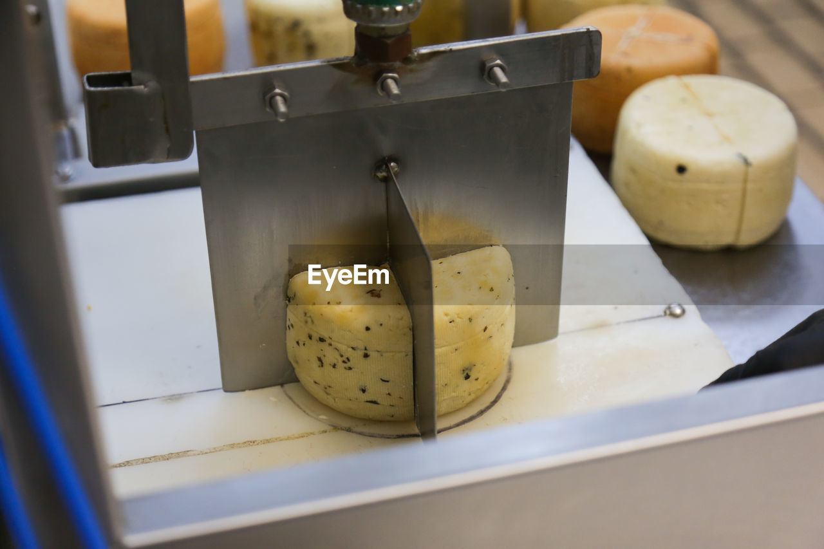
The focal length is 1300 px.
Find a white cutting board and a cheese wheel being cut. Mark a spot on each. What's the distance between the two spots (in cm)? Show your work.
White cutting board: pixel (265, 423), depth ≈ 78.0 cm
Cheese wheel being cut: pixel (380, 337), depth ≈ 73.8 cm
Gap in the image plane ≈ 8.8 cm
Depth gap = 78.0 − 73.8 = 4.2 cm
Straight-line distance = √(gap in the image plane² + depth gap²) = √(8.8² + 4.2²) = 9.8 cm
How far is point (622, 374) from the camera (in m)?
0.813
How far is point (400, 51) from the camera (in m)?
0.702
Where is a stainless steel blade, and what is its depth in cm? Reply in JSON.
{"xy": [418, 302], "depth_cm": 71.5}
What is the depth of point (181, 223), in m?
0.968
